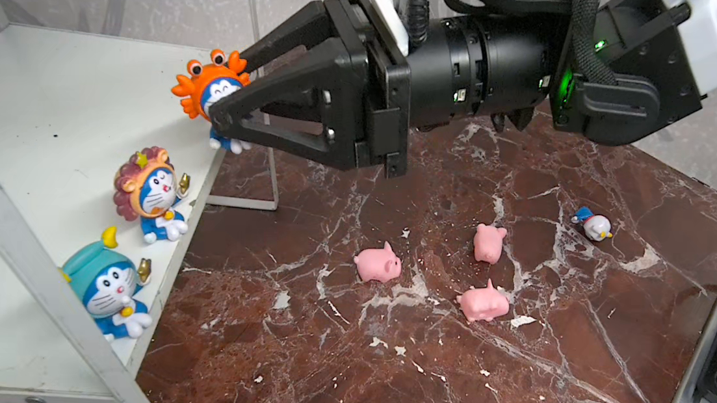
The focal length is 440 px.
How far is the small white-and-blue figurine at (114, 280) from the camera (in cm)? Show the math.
Actual size ≈ 4.6 cm
Edge pixels: (89, 244), (147, 327)
Size in pixels = sqrt((147 - 89)^2 + (327 - 244)^2) = 101 px
Distance from the camera = focal length * actual size / size in pixels = 440 * 4.6 / 101 = 20.0 cm
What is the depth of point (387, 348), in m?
0.415
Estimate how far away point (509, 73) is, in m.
0.260
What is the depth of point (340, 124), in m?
0.244
